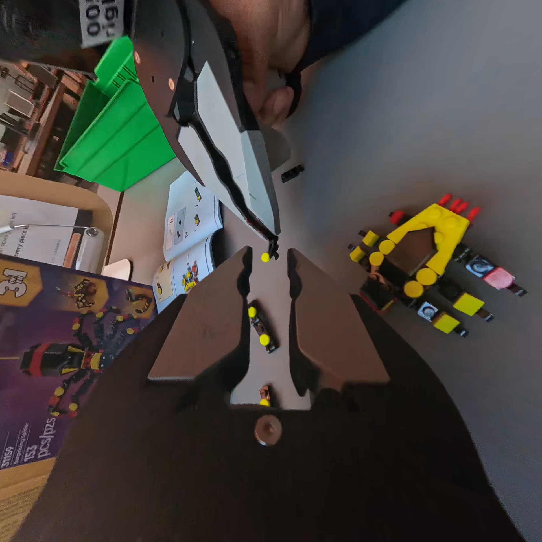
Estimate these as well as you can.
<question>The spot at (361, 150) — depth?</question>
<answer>Roughly 17.5cm.</answer>
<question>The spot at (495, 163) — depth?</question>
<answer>Roughly 12.4cm.</answer>
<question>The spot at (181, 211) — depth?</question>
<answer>Roughly 30.5cm.</answer>
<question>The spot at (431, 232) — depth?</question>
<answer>Roughly 10.4cm.</answer>
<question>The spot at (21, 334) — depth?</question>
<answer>Roughly 17.1cm.</answer>
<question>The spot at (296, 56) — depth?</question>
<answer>Roughly 18.3cm.</answer>
